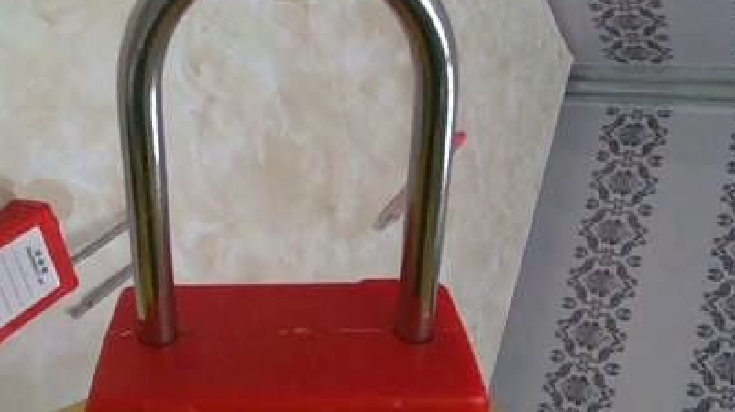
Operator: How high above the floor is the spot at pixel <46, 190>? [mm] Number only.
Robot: 0
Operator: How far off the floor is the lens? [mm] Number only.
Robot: 253
